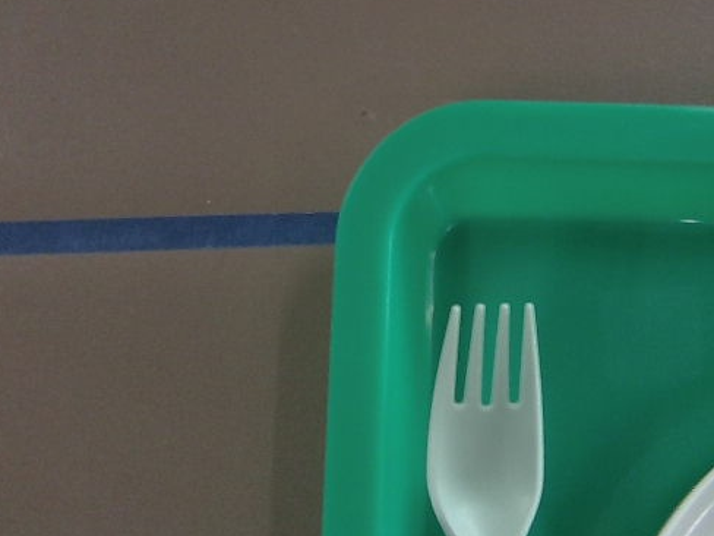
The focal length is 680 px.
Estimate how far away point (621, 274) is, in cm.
19.6
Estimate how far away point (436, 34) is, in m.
0.209
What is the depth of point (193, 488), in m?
0.205
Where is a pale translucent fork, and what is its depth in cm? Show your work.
Pixel: (485, 447)
Endpoints: (427, 469), (543, 469)
Size in the image = 543 − 427 = 116 px
Real size ≈ 2.7 cm
Depth = focal length × real size / size in the image = 680 × 2.7 / 116 = 15.8 cm
